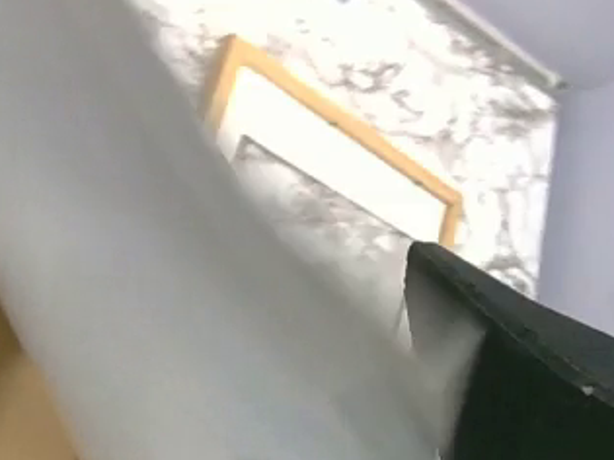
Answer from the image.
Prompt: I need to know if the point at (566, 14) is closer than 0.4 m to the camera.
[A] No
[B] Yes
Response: A

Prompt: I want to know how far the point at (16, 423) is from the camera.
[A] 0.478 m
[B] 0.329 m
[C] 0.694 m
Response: A

